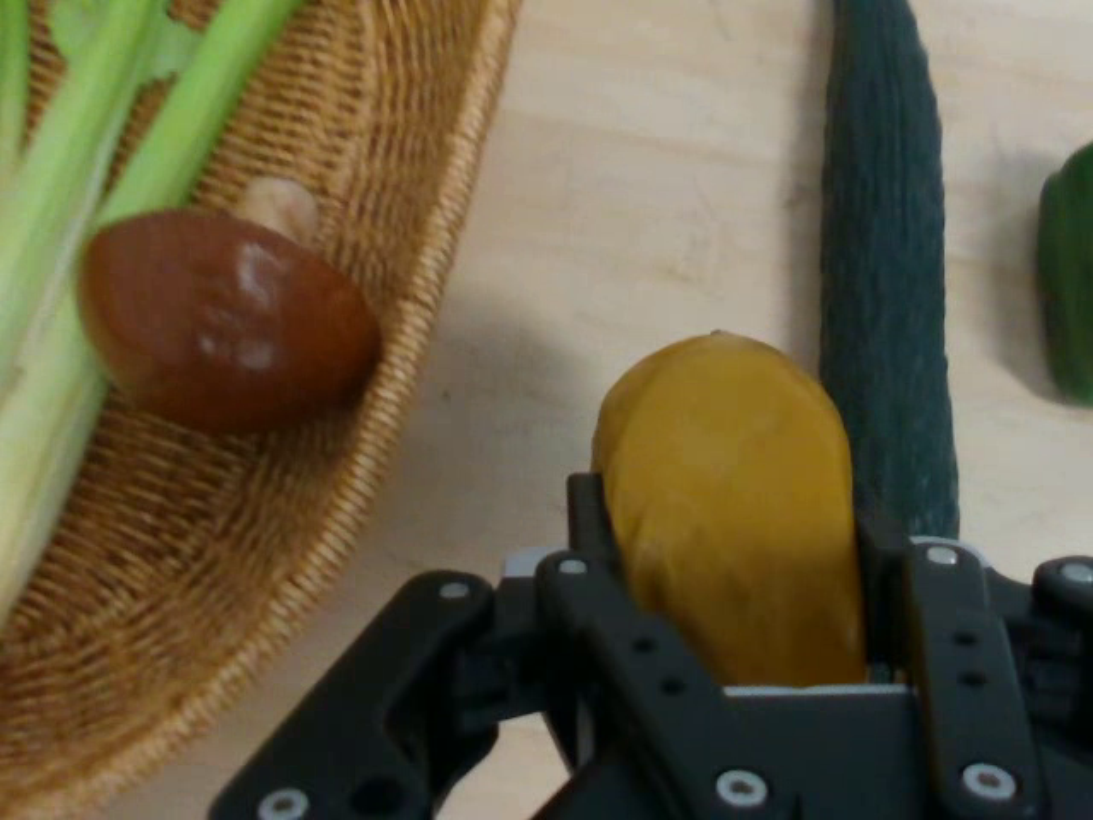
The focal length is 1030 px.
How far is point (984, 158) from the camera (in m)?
0.339
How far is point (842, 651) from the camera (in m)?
0.152
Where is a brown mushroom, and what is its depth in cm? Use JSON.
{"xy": [221, 315], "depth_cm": 24.6}
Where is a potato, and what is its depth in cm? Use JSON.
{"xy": [731, 501], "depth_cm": 16.4}
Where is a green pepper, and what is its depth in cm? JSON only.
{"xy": [1066, 274], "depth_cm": 31.2}
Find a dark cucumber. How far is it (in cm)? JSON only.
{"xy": [885, 238], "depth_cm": 30.9}
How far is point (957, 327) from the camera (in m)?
0.326
